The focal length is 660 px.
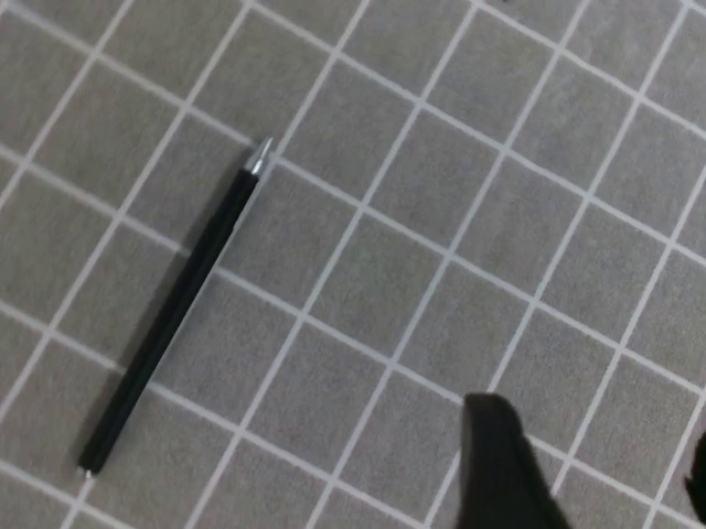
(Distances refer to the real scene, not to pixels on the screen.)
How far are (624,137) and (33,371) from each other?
25.2cm

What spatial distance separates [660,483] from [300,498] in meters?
0.140

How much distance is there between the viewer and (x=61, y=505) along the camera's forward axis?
0.245 m

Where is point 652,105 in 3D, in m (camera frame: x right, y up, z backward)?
(0.127, 0.071, -0.282)

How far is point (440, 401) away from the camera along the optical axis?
26.0 cm

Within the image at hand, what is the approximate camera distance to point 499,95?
0.277 meters

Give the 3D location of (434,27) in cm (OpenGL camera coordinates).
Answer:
(3.6, 10.3, -27.9)

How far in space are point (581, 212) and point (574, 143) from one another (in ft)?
0.095

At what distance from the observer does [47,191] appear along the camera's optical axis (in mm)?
258

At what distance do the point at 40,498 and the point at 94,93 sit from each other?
15.5 centimetres

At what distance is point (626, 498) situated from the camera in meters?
0.260

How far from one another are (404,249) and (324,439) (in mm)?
80

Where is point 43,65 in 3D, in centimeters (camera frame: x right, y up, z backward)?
(-12.0, 8.2, -26.4)

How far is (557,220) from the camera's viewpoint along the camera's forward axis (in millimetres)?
272

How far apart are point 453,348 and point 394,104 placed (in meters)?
0.103

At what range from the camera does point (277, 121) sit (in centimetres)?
26.9

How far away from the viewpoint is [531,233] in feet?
0.889

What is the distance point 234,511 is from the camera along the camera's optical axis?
24.9cm
